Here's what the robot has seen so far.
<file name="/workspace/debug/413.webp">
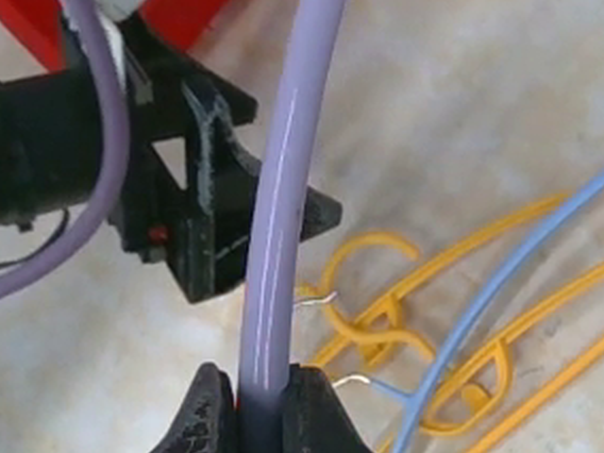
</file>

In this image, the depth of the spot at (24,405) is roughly 58.1 cm.
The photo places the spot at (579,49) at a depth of 47.7 cm.
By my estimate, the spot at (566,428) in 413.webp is 44.7 cm from the camera.
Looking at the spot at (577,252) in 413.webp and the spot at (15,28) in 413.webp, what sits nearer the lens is the spot at (577,252) in 413.webp.
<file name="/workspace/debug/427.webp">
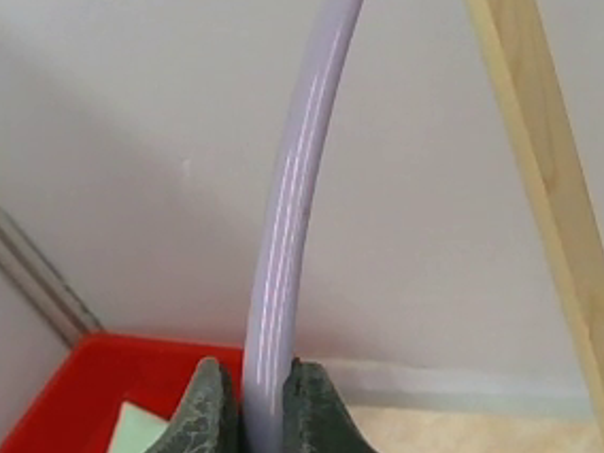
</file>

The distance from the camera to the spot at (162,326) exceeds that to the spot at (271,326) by 79.9 cm.
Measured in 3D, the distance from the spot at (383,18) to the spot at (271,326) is 45.6 cm.
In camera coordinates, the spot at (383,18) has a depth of 56.1 cm.
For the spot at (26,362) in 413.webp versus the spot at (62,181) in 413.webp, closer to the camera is the spot at (62,181) in 413.webp.
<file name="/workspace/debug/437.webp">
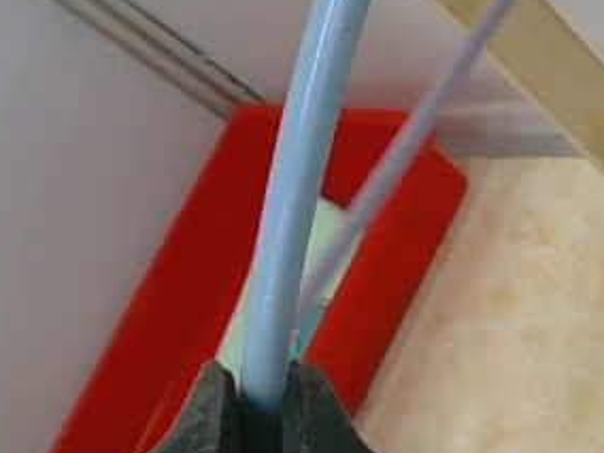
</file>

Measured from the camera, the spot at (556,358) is 59.7 cm away.
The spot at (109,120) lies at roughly 87.9 cm from the camera.
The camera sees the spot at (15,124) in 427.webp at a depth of 78.5 cm.
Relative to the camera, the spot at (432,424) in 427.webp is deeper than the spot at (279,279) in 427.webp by 62.3 cm.
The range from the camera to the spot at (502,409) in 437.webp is 60.7 cm.
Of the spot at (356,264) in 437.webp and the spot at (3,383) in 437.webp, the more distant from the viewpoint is the spot at (3,383) in 437.webp.
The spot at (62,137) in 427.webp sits 77.3 cm from the camera.
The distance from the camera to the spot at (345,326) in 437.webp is 67.1 cm.
